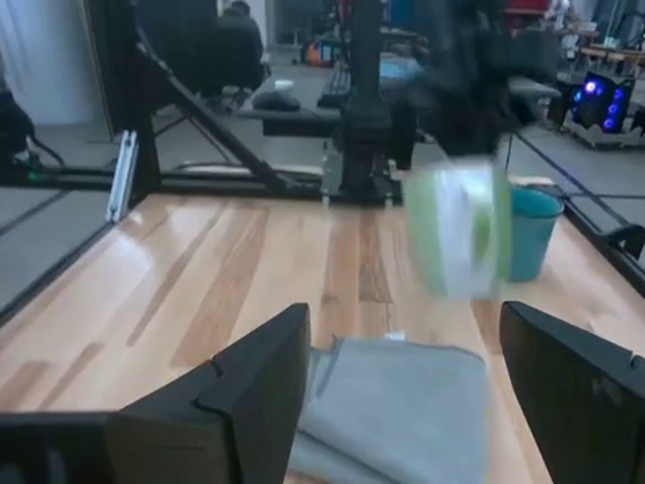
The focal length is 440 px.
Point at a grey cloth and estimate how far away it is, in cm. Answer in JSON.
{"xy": [393, 415], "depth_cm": 35.2}
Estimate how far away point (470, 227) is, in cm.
30.4
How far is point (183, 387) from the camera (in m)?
0.065
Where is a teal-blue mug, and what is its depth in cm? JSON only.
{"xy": [534, 228], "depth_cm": 52.9}
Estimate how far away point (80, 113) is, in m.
3.796
